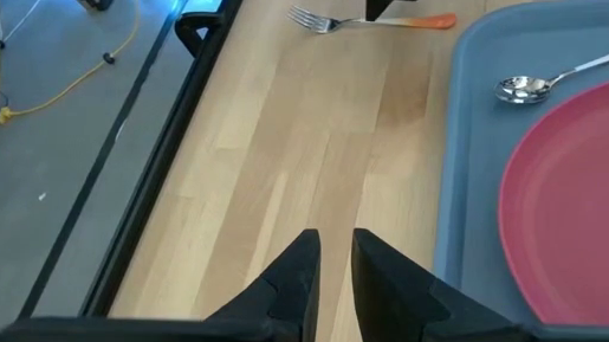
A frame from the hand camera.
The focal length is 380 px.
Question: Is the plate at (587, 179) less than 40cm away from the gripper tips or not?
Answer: Yes

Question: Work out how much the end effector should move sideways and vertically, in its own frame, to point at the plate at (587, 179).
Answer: Right 22.3cm; down 4.8cm

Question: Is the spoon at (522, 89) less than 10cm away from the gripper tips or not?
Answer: No

